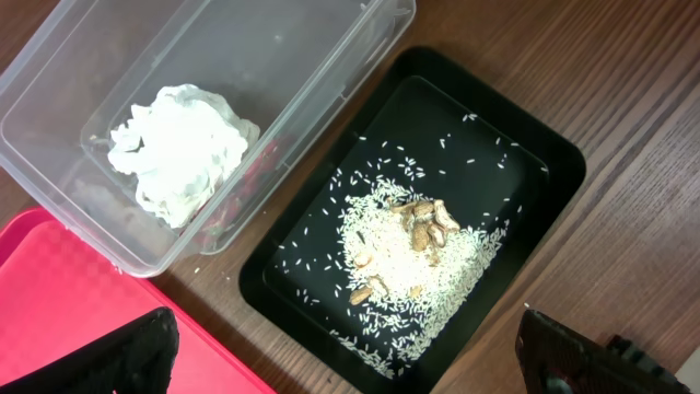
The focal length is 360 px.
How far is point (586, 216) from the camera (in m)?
0.325
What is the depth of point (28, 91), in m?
0.273
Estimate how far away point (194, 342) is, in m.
0.336
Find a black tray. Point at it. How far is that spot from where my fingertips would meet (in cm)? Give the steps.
Where the fingertips would meet: pixel (345, 326), depth ≈ 9.5 cm
Black tray: pixel (429, 93), depth ≈ 33.6 cm
Ahead = object depth − fingertip depth = 33.6 − 9.5 = 24.1 cm
Right of the fingertips ≈ 7.9 cm
Down from the fingertips ≈ -13.2 cm
Distance = √(ahead² + right² + down²) = √(24.1² + 7.9² + (-13.2)²) = 28.6 cm
